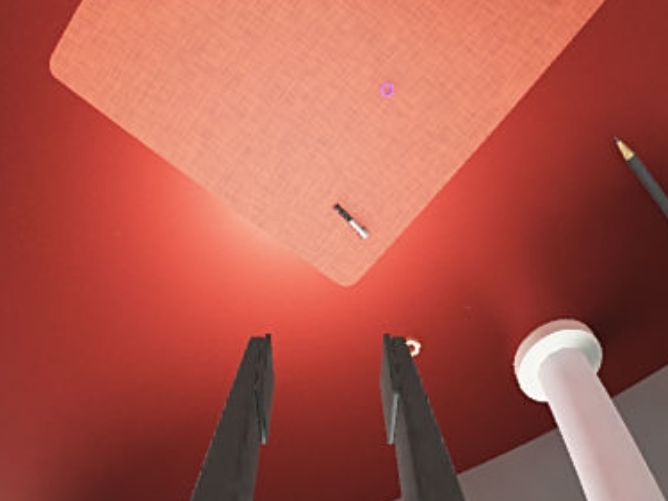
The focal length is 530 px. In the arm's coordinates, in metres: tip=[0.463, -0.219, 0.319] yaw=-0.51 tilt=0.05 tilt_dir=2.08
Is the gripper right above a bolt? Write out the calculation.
Bolt: pixel (351, 221)
Spot straight below the gripper: (346, 115)
Error right in the image ≈ 0.006 m
Error up in the image ≈ -0.088 m
Image right, in the arm's axes = (cos(yaw), sin(yaw)) = (cos(-0.51), sin(-0.51)) = (0.873, -0.488)
Image up, in the arm's axes = (-sin(yaw), cos(yaw)) = (0.488, 0.873)
Move = error right × image right + error up × image up = 0.006 × (0.873, -0.488) + (-0.088) × (0.488, 0.873) = (-0.038, -0.080) m
New position = tip + move = (0.463, -0.219) + (-0.038, -0.080) = (0.425, -0.299) m
Distance to move = √((-0.038)² + (-0.080)²) = 0.089 m
Lined up (within 0.02 m)? 0.089 ≥ 0.02, so no
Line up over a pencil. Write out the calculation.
Pencil: pixel (656, 193)
Spot straight below the gripper: (346, 115)
Error right in the image ≈ 0.283 m
Error up in the image ≈ -0.054 m
Image right, in the arm's axes = (cos(yaw), sin(yaw)) = (cos(-0.51), sin(-0.51)) = (0.873, -0.488)
Image up, in the arm's axes = (-sin(yaw), cos(yaw)) = (0.488, 0.873)
Move = error right × image right + error up × image up = 0.283 × (0.873, -0.488) + (-0.054) × (0.488, 0.873) = (0.221, -0.185) m
New position = tip + move = (0.463, -0.219) + (0.221, -0.185) = (0.684, -0.404) m
Distance to move = √(0.221² + (-0.185)²) = 0.288 m
Lined up to begin with (within 0.02 m)? 0.288 ≥ 0.02, so no
